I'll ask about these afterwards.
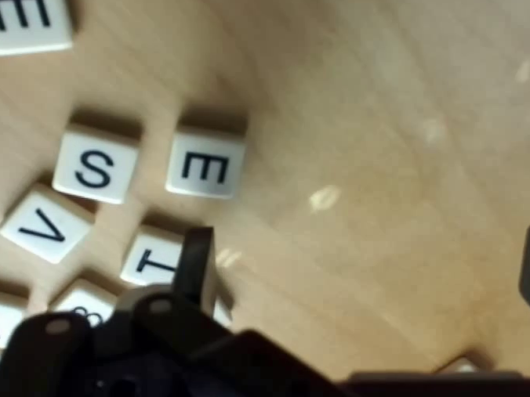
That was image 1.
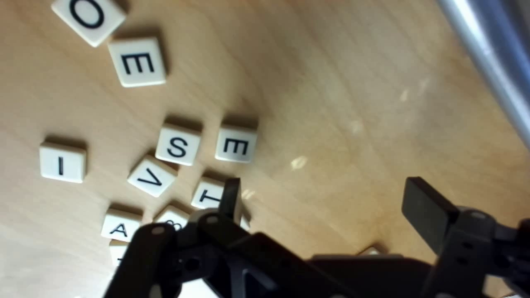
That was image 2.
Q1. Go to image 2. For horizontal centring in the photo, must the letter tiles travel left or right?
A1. Right

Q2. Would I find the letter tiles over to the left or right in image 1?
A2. Left

